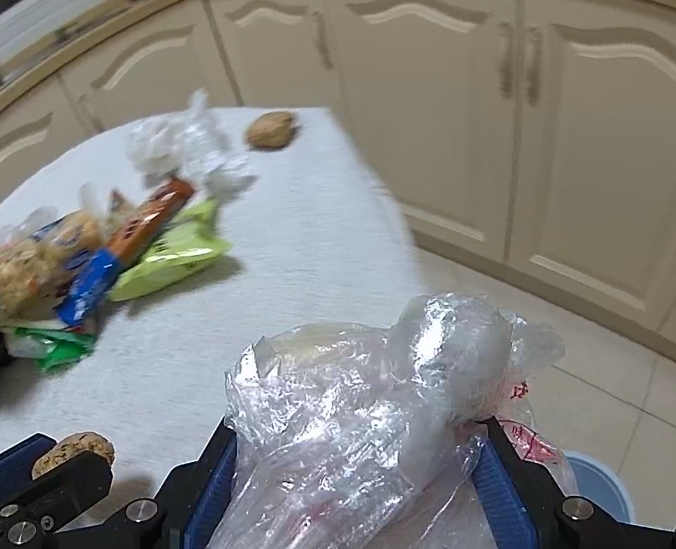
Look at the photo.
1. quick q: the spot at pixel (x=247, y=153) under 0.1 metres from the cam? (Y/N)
N
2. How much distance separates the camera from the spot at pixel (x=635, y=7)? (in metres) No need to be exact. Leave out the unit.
0.40
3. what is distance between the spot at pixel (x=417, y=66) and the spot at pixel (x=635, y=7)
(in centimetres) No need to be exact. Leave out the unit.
41
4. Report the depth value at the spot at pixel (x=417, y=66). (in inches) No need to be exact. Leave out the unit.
29
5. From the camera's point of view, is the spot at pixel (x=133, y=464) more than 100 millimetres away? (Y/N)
Y
